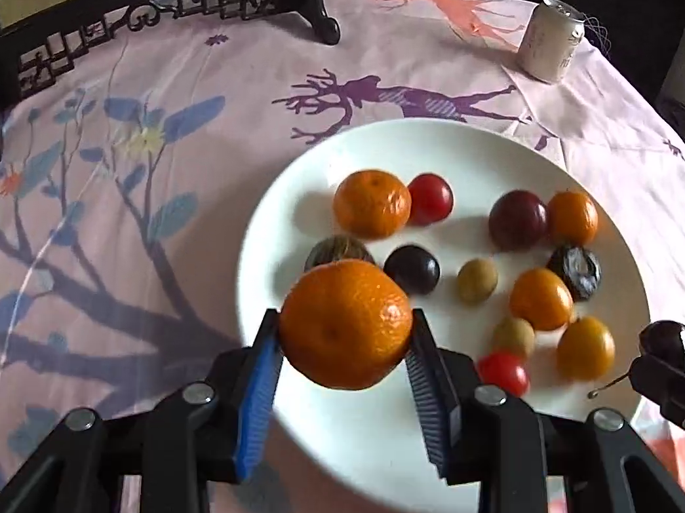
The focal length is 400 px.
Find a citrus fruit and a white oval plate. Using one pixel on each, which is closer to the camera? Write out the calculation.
Citrus fruit: at (343, 316), depth ≈ 10.5 cm
White oval plate: at (366, 437), depth ≈ 17.4 cm
Comparison: 10.5 < 17.4
Answer: citrus fruit
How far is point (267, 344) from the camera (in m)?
0.10
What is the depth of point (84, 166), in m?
0.28
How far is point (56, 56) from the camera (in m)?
0.32
